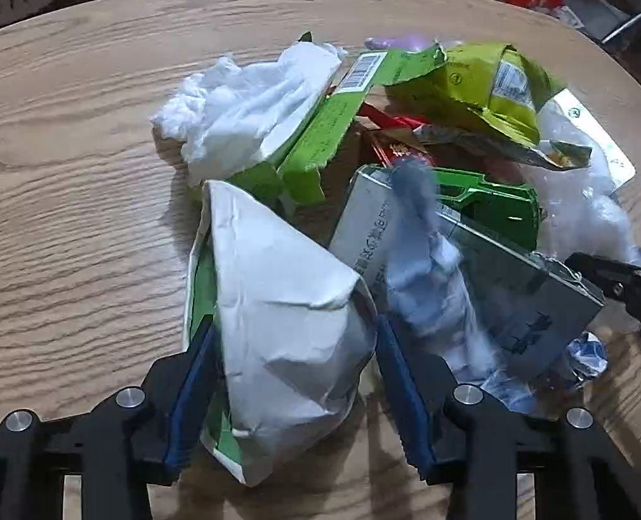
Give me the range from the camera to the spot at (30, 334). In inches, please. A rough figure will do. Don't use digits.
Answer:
five inches
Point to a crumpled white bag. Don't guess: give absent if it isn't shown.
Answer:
(287, 315)
